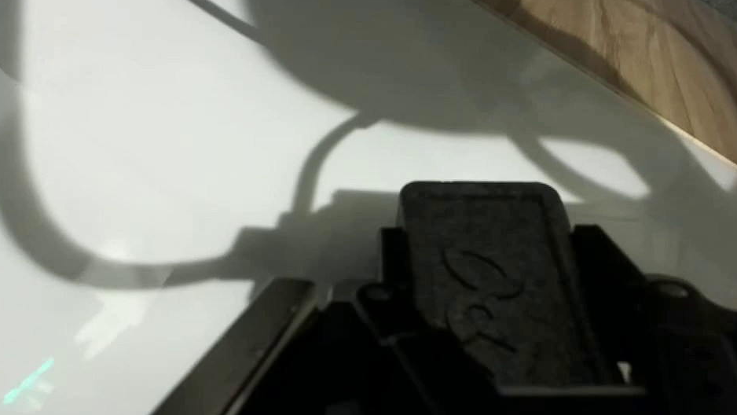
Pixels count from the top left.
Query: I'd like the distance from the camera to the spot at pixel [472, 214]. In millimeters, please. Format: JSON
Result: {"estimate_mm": 164}
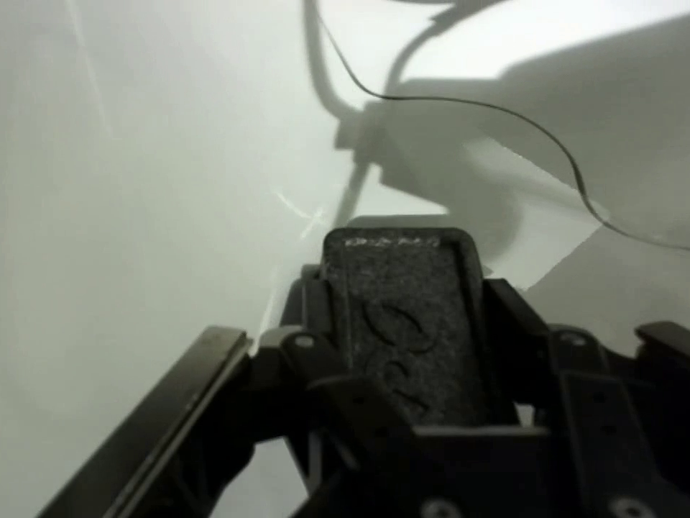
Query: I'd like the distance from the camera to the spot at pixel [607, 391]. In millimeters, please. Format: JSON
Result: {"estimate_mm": 102}
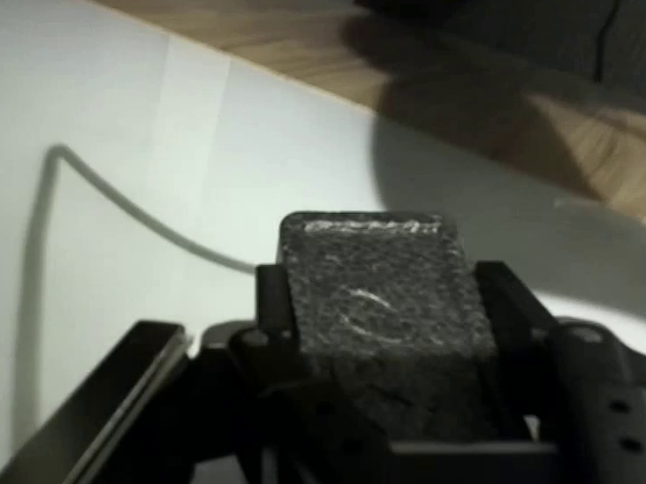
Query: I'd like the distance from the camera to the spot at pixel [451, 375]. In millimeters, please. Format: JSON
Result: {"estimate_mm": 139}
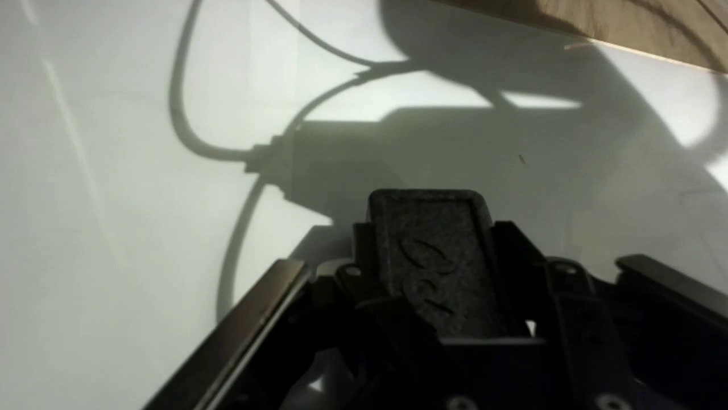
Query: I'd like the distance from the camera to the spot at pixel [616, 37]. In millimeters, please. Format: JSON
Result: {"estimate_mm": 516}
